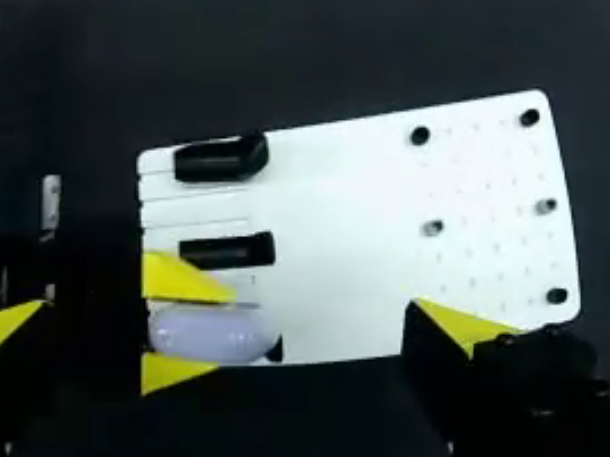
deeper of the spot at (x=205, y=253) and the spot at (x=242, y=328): the spot at (x=205, y=253)
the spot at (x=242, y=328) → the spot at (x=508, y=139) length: 22.3 cm
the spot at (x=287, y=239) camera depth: 31.7 cm
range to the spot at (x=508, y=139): 30.4 cm
